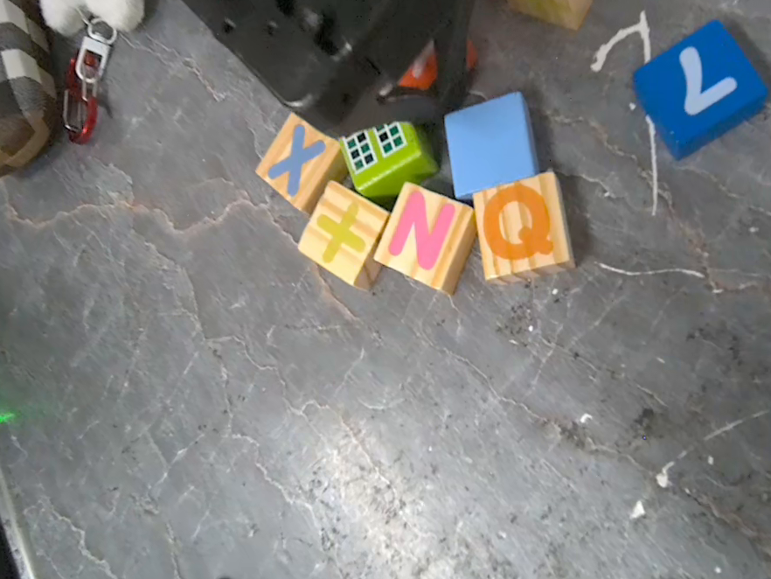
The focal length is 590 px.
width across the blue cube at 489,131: 30 mm
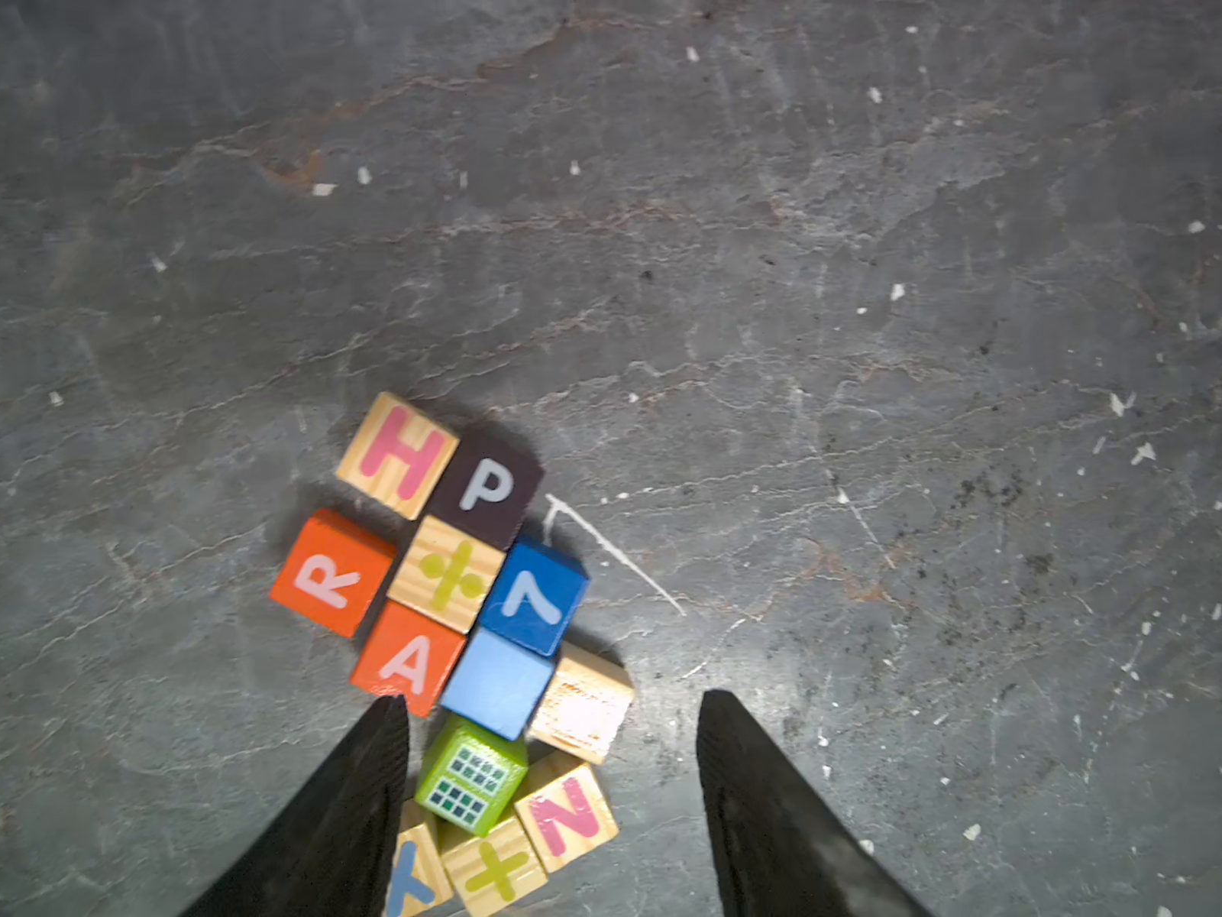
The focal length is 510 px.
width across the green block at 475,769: 32 mm
